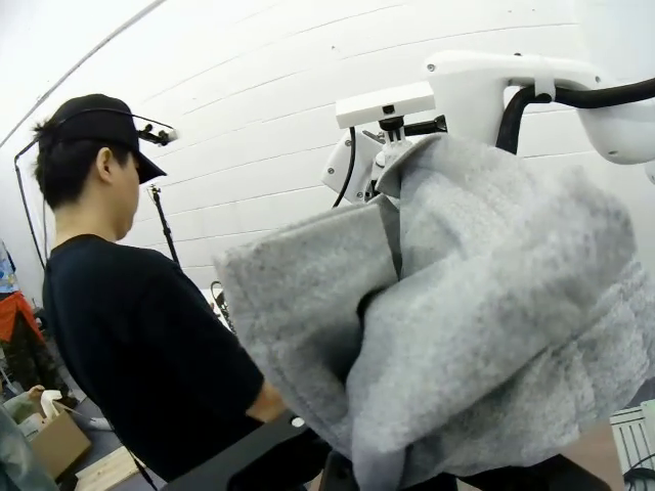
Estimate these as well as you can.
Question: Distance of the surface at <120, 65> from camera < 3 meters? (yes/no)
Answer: Yes.

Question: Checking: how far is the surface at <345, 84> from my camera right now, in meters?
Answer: Roughly 1.625 meters.

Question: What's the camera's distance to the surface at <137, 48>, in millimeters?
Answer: Roughly 1864 millimeters.

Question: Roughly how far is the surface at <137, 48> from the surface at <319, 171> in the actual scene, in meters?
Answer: Roughly 1.448 meters.

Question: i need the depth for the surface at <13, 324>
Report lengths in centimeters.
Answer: Roughly 201.9 centimeters.

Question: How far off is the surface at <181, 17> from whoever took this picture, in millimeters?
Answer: Roughly 1710 millimeters.

